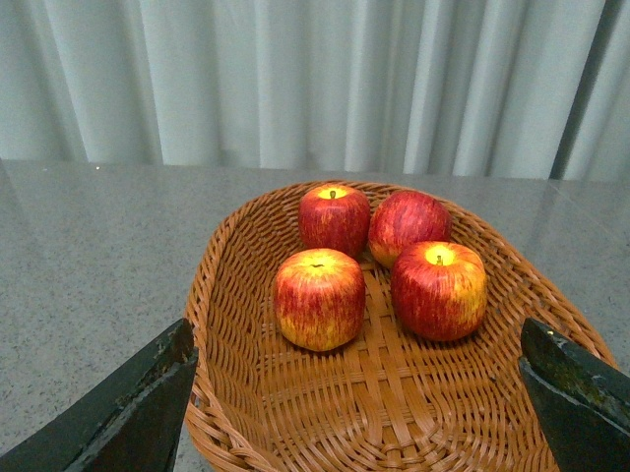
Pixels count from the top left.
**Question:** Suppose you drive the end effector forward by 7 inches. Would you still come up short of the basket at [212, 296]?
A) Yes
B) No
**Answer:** B

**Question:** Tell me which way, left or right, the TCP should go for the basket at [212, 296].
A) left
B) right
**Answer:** A

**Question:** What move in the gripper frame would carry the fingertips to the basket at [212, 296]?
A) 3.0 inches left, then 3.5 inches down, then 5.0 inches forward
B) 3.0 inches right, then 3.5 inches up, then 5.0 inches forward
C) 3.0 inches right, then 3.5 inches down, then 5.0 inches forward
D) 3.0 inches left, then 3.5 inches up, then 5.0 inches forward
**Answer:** A

